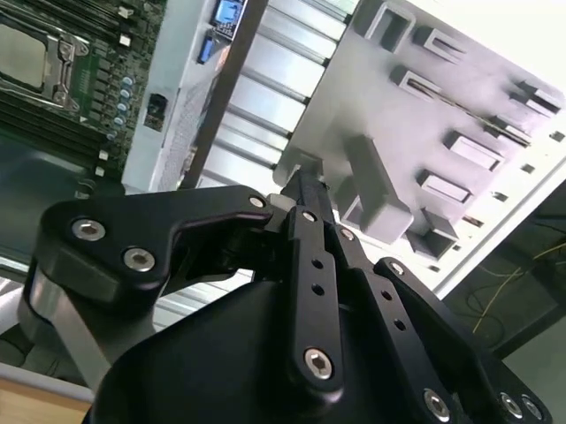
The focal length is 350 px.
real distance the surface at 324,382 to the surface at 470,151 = 0.351 m
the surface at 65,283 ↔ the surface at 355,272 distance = 0.075 m
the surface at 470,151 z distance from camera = 0.348 m
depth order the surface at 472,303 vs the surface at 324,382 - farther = The surface at 472,303
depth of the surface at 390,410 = 0.068 m
